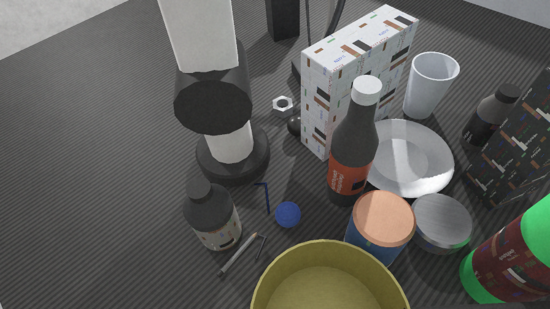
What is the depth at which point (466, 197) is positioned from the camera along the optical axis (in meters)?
0.497

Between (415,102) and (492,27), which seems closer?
(415,102)

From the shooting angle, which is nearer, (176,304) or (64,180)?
(176,304)

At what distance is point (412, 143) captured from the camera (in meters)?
0.561

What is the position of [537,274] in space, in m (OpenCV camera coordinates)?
(0.256, 0.118, 0.305)

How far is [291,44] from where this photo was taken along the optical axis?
2.502 ft

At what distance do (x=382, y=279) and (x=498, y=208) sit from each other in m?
0.254

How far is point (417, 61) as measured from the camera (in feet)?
1.810

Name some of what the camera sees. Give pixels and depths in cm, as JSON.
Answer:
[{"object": "hex key", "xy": [266, 195], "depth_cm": 51.9}, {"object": "plate", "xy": [410, 159], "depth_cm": 54.1}, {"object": "bottle", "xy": [488, 117], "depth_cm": 48.5}, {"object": "ball", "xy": [294, 125], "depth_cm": 56.3}]

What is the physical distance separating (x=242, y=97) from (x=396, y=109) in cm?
36.4

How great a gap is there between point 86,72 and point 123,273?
0.528 meters

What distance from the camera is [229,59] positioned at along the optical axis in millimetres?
373

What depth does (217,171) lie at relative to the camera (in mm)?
515

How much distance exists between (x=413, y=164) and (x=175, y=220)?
40.9 cm

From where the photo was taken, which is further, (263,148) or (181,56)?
(263,148)

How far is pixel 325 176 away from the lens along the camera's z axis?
53.7 centimetres

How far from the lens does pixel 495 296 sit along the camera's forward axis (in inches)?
14.76

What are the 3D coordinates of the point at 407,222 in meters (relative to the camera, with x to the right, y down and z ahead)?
(0.155, 0.080, 0.365)
